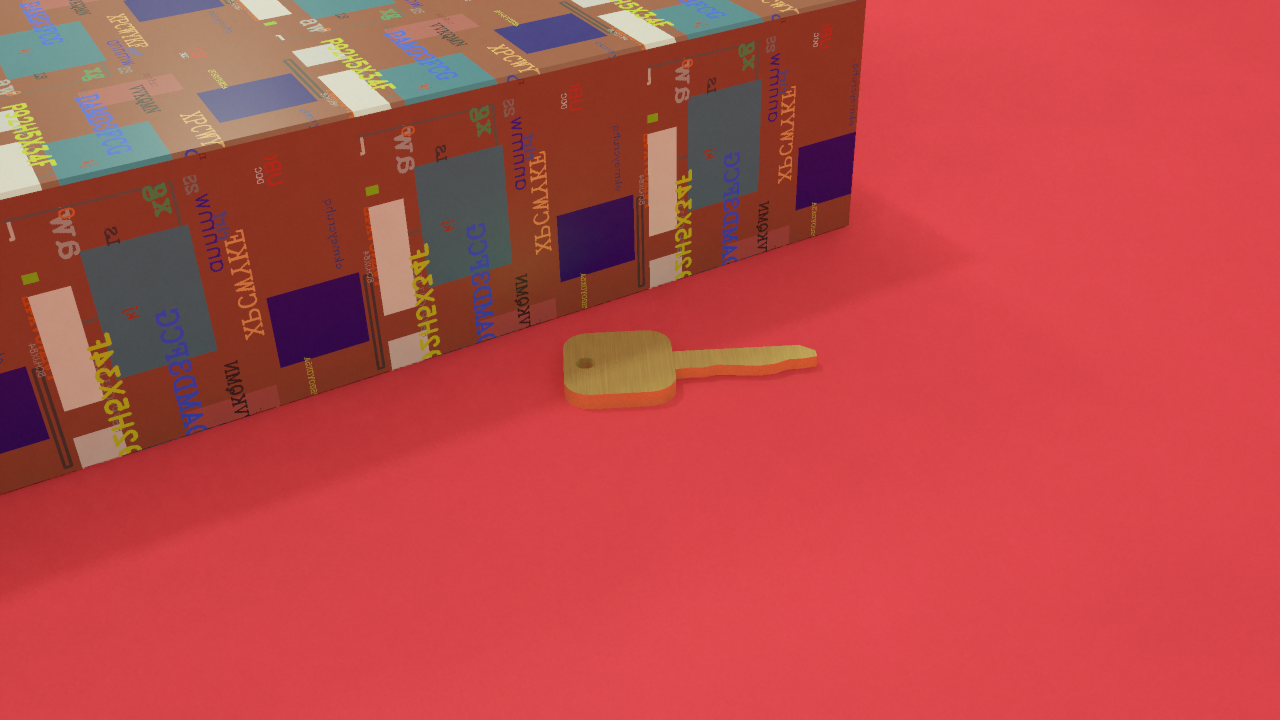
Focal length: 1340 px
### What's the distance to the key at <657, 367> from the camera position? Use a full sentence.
Looking through the camera, the key at <657, 367> is about 270mm away.

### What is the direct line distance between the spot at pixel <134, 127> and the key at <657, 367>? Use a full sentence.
Measured in 3D, the distance from the spot at pixel <134, 127> to the key at <657, 367> is 108mm.

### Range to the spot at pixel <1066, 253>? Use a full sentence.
Looking through the camera, the spot at pixel <1066, 253> is about 312mm away.

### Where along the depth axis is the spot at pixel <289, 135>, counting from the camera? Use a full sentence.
From the viewpoint of this photo, the spot at pixel <289, 135> is 239mm away.

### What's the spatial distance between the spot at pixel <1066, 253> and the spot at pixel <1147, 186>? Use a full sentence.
The actual distance between the spot at pixel <1066, 253> and the spot at pixel <1147, 186> is close to 44mm.

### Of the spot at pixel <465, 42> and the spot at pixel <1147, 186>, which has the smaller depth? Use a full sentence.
Between the spot at pixel <465, 42> and the spot at pixel <1147, 186>, the one closer to the camera is the spot at pixel <465, 42>.

